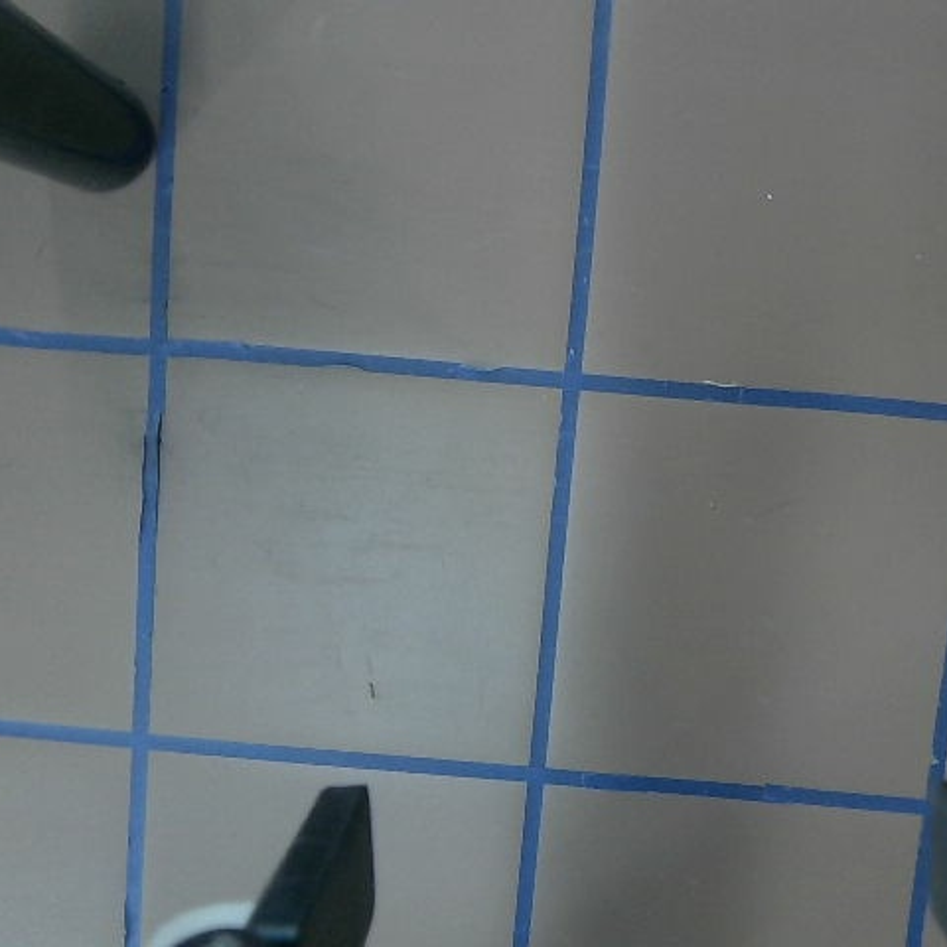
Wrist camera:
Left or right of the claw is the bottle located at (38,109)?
Looks like left.
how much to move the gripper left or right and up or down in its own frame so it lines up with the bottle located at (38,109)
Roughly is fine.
Move 0.26 meters left and 0.20 meters up.
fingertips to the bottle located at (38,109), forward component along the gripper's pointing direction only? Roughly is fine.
Roughly 0.27 meters ahead of the tips.
